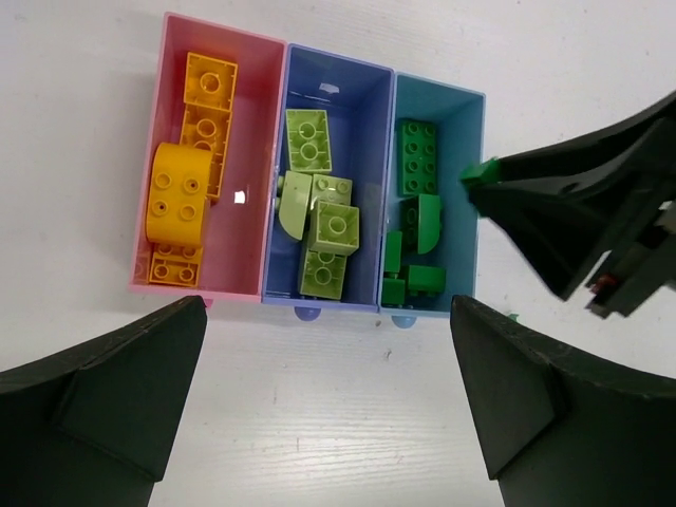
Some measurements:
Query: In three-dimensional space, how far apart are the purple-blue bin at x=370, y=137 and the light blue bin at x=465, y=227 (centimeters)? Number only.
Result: 9.6
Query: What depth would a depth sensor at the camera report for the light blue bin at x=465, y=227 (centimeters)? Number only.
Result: 30.5
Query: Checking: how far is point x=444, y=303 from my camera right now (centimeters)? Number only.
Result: 31.8
